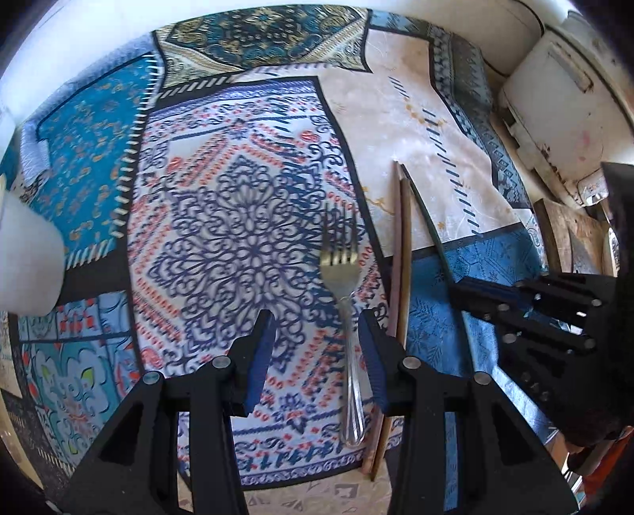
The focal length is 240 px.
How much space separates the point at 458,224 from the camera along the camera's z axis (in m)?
0.179

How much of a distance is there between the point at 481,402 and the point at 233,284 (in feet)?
0.454

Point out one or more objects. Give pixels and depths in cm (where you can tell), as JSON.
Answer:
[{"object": "silver fork", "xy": [341, 277], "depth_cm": 15.2}, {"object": "white appliance", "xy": [563, 99]}, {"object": "patterned cloth", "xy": [222, 222], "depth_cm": 15.0}, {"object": "dark green chopstick", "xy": [428, 226], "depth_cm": 17.4}]

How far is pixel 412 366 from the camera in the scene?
7.5cm

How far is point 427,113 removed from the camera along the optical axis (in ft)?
0.645

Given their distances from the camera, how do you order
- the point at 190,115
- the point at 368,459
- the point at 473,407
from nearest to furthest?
1. the point at 473,407
2. the point at 368,459
3. the point at 190,115

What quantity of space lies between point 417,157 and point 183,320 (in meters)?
0.221

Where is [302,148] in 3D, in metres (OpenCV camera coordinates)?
(-0.012, -0.081, 0.173)

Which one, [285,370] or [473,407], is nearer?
[473,407]

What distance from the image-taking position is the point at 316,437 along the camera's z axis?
0.401 feet

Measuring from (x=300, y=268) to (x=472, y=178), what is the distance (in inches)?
7.47

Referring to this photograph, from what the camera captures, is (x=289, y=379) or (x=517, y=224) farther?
(x=517, y=224)

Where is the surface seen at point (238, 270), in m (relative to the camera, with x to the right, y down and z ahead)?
(-0.048, 0.009, 0.144)

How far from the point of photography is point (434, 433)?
0.046 meters

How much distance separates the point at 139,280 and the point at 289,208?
11.5 cm

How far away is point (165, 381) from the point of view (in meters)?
0.066

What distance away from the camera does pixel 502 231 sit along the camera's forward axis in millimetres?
186

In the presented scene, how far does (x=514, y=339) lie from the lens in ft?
0.277
